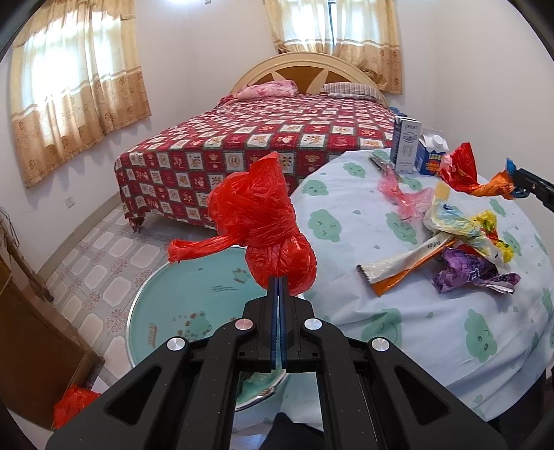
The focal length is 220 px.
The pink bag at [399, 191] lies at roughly 330 millimeters from the camera.
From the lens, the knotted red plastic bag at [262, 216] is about 124 millimeters away.
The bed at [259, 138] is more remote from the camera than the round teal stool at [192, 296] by 419 millimeters.
